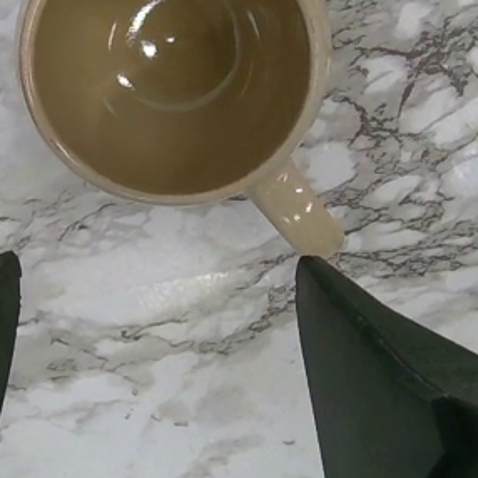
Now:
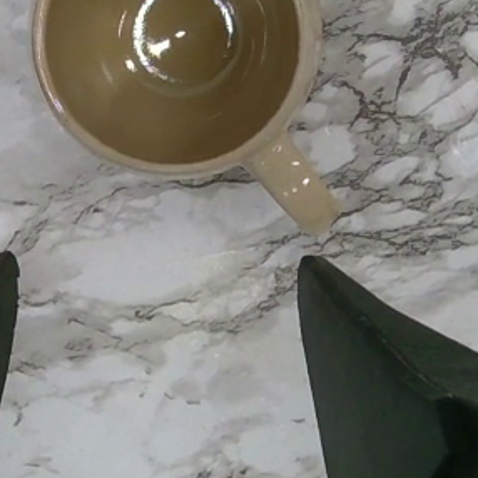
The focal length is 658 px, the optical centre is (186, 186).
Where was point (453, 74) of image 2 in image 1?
[458, 91]
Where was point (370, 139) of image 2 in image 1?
[370, 157]
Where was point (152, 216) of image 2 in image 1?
[141, 234]
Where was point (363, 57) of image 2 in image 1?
[366, 72]
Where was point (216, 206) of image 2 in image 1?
[208, 224]
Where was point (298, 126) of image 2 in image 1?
[296, 142]
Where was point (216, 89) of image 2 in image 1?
[212, 104]
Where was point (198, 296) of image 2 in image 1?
[187, 317]
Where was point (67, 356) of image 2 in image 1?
[50, 377]
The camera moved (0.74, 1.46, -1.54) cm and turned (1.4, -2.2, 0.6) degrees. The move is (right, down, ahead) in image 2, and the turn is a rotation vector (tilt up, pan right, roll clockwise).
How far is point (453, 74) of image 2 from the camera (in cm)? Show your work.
In image 1: (458, 91)
Lens distortion: small
Without the rotation = (458, 91) rotated by (-1.4, 2.2, -0.6) degrees = (486, 103)
Shift in x = 486 − 453 = 33 px
Pixels from centre = 486 − 186 = 300 px
Depth = (focal length × move right − pixels from centre × move ahead) ÷ shift = (658 × 0.74 − 300 × (-1.54)) ÷ 33 = (486.92 − (-462)) ÷ 33 = 948.92 ÷ 33 = 28.8 cm
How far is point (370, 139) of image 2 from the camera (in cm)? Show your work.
In image 1: (370, 157)
Lens distortion: small
Without the rotation = (370, 157) rotated by (-1.4, 2.2, -0.6) degrees = (397, 171)
Shift in y = 171 − 139 = 32 px
Pixels from centre = 171 − 186 = -15 px
Depth = (focal length × move down − pixels from centre × move ahead) ÷ shift = (658 × 1.46 − (-15) × (-1.54)) ÷ 32 = (960.68 − 23.1) ÷ 32 = 937.58 ÷ 32 = 29.3 cm
